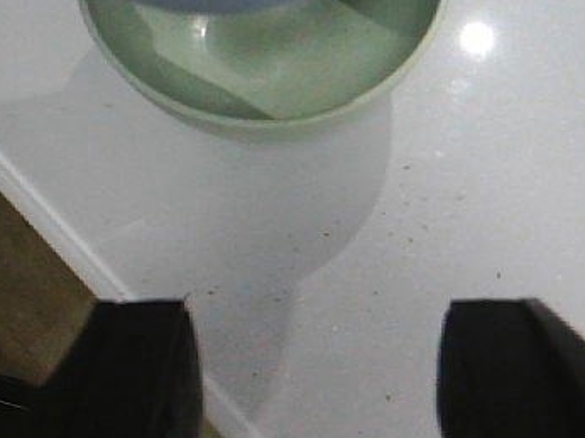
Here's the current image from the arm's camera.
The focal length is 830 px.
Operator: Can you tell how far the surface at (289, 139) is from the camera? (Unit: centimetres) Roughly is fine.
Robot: 30 centimetres or so.
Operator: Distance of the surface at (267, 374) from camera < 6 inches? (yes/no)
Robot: no
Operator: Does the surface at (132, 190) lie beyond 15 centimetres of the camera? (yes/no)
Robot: yes
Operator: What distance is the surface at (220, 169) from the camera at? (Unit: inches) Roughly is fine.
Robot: Around 13 inches.
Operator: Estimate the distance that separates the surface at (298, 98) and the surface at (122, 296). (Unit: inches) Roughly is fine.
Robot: approx 4 inches
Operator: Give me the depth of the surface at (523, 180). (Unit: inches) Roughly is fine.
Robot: I'd say 13 inches.
